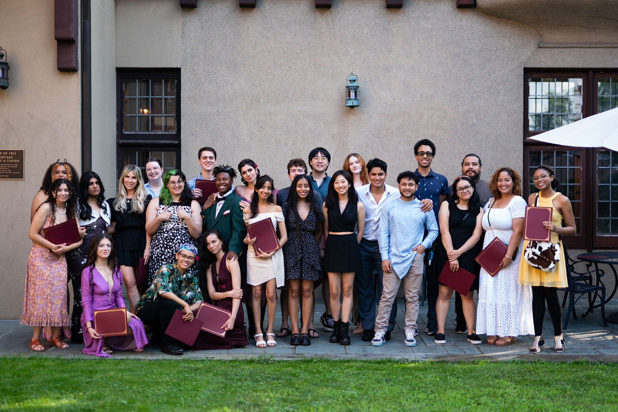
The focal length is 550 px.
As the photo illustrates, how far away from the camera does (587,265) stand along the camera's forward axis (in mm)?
6664

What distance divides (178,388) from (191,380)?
0.66 feet

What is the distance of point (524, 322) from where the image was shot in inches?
206

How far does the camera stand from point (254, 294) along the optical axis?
5371 millimetres

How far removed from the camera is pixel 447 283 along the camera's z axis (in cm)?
537

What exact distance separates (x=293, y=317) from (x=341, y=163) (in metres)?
2.90

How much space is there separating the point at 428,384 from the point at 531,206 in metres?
2.06

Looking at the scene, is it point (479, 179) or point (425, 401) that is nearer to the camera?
point (425, 401)

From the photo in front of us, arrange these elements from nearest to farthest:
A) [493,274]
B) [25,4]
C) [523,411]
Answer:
1. [523,411]
2. [493,274]
3. [25,4]

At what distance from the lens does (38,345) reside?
5.22 metres

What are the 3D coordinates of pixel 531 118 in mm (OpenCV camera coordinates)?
(3170, -1243, 7812)

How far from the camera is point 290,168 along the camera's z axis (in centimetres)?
573

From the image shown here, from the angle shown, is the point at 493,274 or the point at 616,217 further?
the point at 616,217

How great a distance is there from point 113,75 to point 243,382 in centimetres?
524

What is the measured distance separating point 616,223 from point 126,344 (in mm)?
6700

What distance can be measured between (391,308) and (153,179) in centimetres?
289

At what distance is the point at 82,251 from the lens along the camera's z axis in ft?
18.2

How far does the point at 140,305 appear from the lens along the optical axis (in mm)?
5254

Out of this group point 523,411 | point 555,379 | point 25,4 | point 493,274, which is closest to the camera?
point 523,411

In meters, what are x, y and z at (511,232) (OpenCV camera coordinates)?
(1.94, 0.25, 5.25)

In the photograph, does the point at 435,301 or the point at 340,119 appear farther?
the point at 340,119

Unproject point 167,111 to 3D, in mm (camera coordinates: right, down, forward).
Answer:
(-2027, -1364, 7887)

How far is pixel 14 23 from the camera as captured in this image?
671 cm
